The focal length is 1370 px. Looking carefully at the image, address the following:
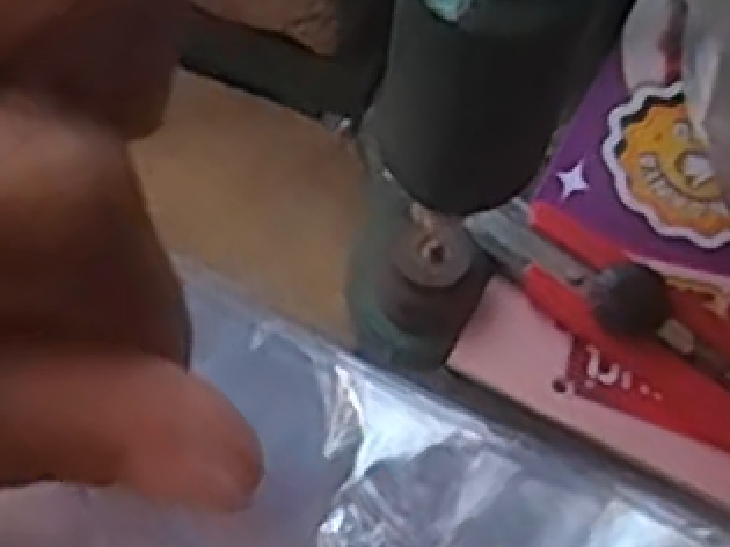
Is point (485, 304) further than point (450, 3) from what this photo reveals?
Yes

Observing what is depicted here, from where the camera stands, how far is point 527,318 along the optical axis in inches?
16.01

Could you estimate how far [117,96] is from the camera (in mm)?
117

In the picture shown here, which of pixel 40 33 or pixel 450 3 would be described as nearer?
pixel 40 33

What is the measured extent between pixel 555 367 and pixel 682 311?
0.130ft

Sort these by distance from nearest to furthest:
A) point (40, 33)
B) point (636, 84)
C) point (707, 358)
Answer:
point (40, 33), point (707, 358), point (636, 84)

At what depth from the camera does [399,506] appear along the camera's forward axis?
1.356 ft

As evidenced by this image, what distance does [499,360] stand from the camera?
1.316 feet

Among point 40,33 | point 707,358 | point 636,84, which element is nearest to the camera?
point 40,33

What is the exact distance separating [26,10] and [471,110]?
18.4cm

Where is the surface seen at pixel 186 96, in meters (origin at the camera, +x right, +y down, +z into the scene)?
(-0.061, -0.061, 0.464)

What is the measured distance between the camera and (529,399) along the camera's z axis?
1.311ft

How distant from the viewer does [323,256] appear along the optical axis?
45.3 centimetres

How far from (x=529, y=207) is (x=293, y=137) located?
0.314 ft

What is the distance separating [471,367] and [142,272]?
0.961 feet

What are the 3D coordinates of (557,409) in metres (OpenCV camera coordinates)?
(0.055, 0.039, 0.400)

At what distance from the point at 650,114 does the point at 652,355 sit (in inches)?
3.23

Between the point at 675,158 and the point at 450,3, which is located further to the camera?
the point at 675,158

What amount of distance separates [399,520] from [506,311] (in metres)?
0.070

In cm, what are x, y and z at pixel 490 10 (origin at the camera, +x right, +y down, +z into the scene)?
(2.3, -4.9, 25.4)

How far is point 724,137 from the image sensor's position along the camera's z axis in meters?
0.341

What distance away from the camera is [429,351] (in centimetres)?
40.4

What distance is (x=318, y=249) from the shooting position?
454mm
